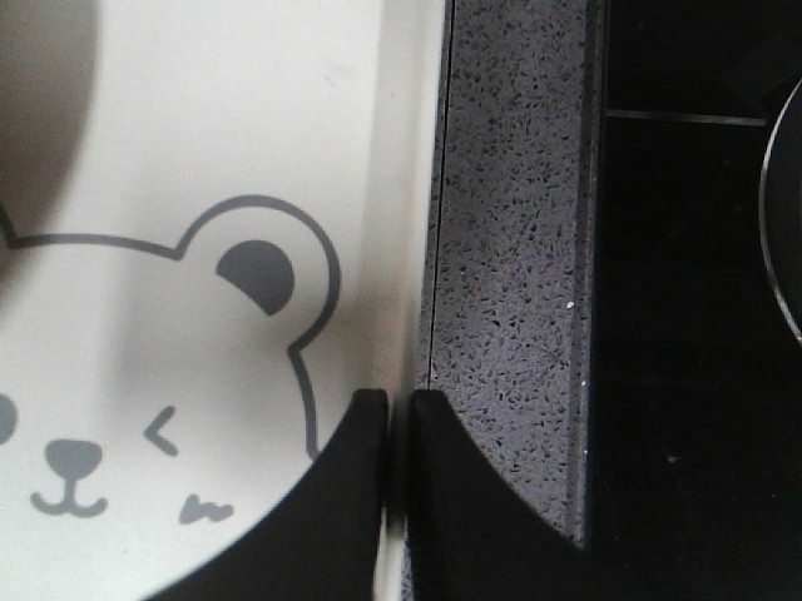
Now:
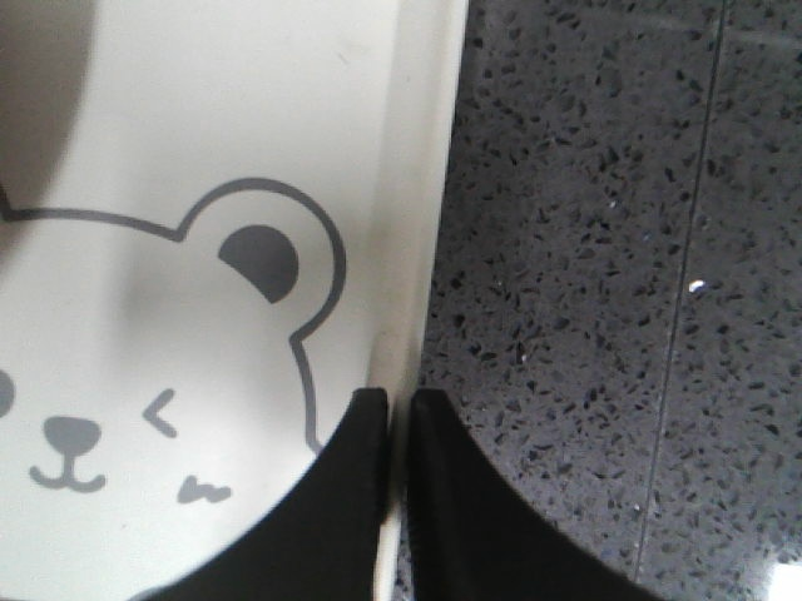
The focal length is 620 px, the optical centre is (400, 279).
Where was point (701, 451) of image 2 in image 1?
[455, 336]
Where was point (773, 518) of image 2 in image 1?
[500, 373]
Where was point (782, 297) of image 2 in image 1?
[492, 247]
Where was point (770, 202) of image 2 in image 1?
[480, 197]
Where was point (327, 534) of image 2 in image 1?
on the gripper
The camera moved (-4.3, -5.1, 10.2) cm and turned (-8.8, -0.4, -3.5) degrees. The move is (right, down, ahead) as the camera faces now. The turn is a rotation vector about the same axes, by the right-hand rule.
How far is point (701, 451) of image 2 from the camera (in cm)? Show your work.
Match in image 1: (455, 336)
Lens distortion: small
Corrected for the turn = (455, 336) rotated by (8.8, 0.4, 3.5) degrees = (459, 244)
Parallax in x = 459 - 701 = -242 px
Pixels from centre = 459 - 400 = 59 px
Depth = (focal length · move right - pixels from centre · move ahead) / parallax = (620 · (-4.3) - 59 · 10.2) / (-242) = (-2666 - 601.8) / (-242) = -3267.8 / (-242) = 13.5 cm
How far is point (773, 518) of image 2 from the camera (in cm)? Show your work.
Match in image 1: (500, 373)
Lens distortion: small
Corrected for the turn = (500, 373) rotated by (8.8, 0.4, 3.5) degrees = (500, 283)
Parallax in x = 500 - 773 = -273 px
Pixels from centre = 500 - 400 = 100 px
Depth = (focal length · move right - pixels from centre · move ahead) / parallax = (620 · (-4.3) - 100 · 10.2) / (-273) = (-2666 - 1020) / (-273) = -3686 / (-273) = 13.5 cm
